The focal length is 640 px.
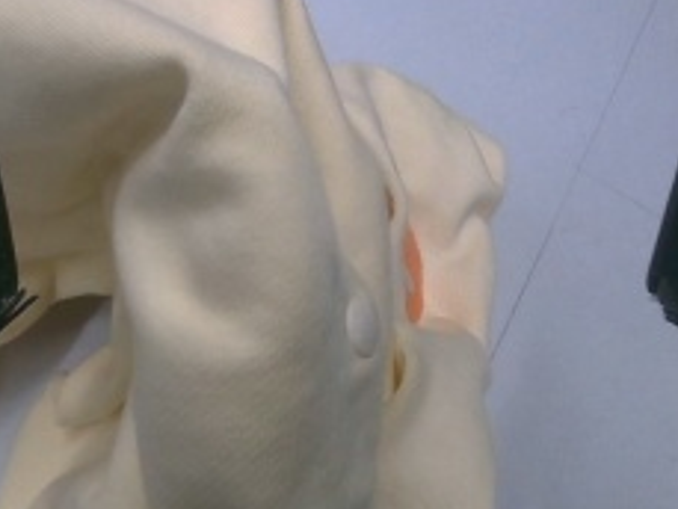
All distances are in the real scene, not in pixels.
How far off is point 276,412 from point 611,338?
0.159 metres

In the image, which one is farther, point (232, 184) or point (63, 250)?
point (63, 250)

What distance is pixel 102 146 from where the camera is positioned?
9.3 centimetres

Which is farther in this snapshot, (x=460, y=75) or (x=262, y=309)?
(x=460, y=75)

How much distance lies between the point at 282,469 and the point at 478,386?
0.195ft

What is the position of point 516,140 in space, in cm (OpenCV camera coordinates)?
(6.2, -4.0, 22.9)

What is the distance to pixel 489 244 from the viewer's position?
0.176 meters

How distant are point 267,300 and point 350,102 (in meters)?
0.086

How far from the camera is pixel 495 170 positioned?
0.591ft

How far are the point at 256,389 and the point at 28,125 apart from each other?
0.141 ft

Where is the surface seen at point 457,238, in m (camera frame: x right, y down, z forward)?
(0.030, -0.004, 0.170)

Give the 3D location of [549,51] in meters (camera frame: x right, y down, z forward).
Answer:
(0.080, -0.078, 0.248)

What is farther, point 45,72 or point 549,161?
point 549,161

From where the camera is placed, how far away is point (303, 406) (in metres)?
0.080

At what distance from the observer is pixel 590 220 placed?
22.3cm

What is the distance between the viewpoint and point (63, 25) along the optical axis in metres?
0.075

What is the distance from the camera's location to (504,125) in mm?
231

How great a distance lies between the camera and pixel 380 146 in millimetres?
149

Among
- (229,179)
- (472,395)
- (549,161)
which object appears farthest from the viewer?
(549,161)

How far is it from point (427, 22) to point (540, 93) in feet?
0.162

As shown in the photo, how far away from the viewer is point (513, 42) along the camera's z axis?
9.69 inches

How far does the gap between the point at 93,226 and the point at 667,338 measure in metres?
0.178

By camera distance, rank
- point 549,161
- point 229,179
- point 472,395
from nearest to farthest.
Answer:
point 229,179 < point 472,395 < point 549,161
